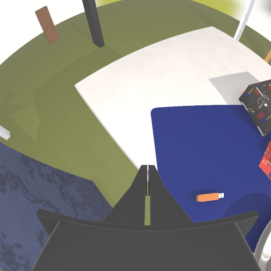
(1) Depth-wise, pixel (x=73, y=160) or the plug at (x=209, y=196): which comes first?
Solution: the plug at (x=209, y=196)
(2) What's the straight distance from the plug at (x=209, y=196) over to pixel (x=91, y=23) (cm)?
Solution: 207.0 cm
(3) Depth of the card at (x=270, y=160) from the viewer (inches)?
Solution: 8.6 in
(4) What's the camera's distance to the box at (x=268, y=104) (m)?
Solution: 0.213 m
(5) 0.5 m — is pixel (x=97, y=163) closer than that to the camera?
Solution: no
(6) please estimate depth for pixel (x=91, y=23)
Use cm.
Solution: 139.5 cm
